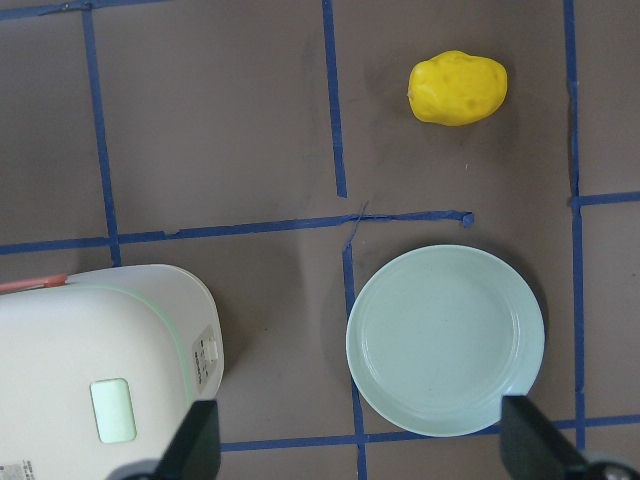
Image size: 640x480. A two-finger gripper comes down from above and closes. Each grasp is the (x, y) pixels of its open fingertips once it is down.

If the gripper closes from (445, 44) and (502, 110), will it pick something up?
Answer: Yes

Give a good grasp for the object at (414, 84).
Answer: [[450, 136], [459, 44]]

